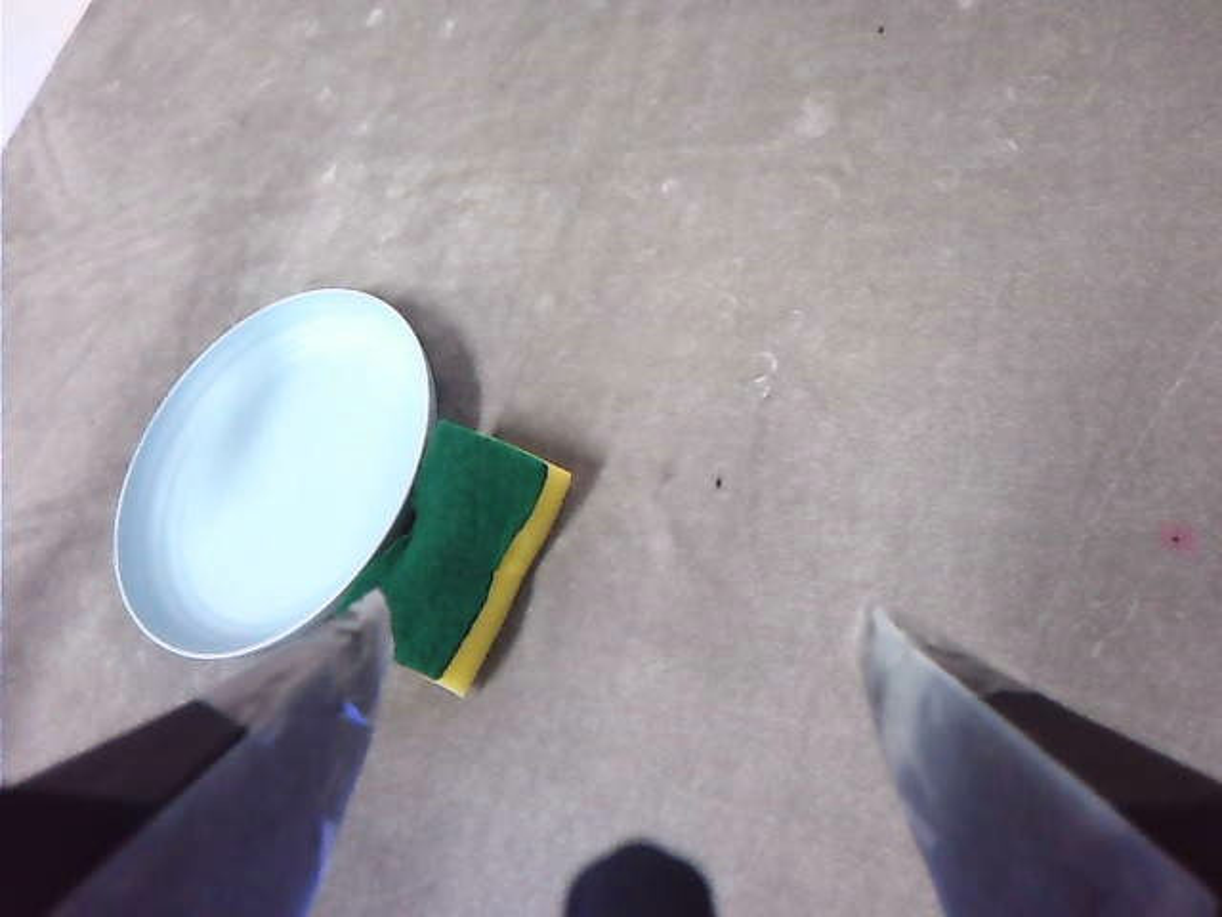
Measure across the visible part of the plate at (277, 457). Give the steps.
Real span ≈ 19.6 cm
Edges: (158, 643), (384, 304)
Span in the image = sqrt((384 - 158)^2 + (643 - 304)^2) = 407 px
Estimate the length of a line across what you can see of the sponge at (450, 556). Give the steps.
Real span ≈ 9.7 cm
Edges: (397, 661), (508, 445)
Span in the image = sqrt((508 - 397)^2 + (661 - 445)^2) = 243 px
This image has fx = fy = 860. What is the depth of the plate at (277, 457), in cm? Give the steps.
Distance = focal length * real span / span in the image = 860 * 19.6 / 407 = 41.4 cm
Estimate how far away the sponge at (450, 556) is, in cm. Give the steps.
Distance = focal length * real span / span in the image = 860 * 9.7 / 243 = 34.3 cm
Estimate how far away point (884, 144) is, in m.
0.38
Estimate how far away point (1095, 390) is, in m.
0.30
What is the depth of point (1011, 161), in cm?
35.3
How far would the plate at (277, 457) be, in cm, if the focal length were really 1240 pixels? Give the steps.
Distance = focal length * real span / span in the image = 1240 * 19.6 / 407 = 59.7 cm
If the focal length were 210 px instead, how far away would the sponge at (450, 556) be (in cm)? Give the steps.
Distance = focal length * real span / span in the image = 210 * 9.7 / 243 = 8.4 cm
